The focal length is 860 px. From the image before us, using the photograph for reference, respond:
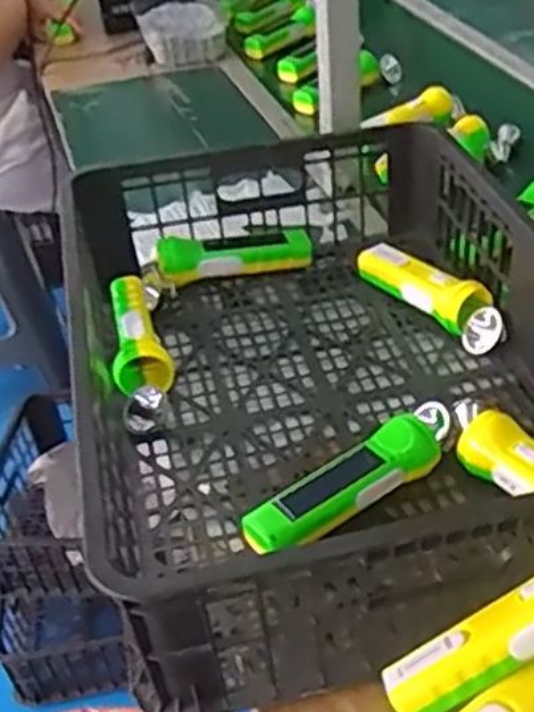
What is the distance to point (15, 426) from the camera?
138.5 centimetres

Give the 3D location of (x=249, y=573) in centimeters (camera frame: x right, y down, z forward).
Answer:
(-0.9, 11.5, 44.3)

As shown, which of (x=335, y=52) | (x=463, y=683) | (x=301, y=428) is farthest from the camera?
(x=335, y=52)

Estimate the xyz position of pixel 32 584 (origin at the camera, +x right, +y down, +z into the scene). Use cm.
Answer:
(-34.5, 33.9, 126.6)

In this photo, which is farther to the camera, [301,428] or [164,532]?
[301,428]

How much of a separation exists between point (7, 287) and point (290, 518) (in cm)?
111.5

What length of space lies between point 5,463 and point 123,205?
25.54 inches

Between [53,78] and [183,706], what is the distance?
1044 millimetres

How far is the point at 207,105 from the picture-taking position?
1365mm

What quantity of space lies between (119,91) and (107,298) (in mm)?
589

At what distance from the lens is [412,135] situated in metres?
0.887

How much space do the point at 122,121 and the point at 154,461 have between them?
28.44 inches

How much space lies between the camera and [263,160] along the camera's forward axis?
876 mm

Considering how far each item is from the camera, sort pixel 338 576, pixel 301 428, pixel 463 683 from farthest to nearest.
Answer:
1. pixel 301 428
2. pixel 338 576
3. pixel 463 683

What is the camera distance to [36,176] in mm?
1520

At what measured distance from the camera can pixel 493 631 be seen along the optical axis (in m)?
0.479

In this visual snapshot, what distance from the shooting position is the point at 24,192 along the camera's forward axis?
4.987 ft

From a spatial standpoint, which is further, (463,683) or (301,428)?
(301,428)

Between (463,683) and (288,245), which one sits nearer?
(463,683)

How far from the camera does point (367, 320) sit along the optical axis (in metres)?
0.840

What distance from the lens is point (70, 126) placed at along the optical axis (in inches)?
48.34

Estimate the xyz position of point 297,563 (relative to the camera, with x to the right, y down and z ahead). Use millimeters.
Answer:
(16, 112, 451)

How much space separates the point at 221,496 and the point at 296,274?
1.029 ft
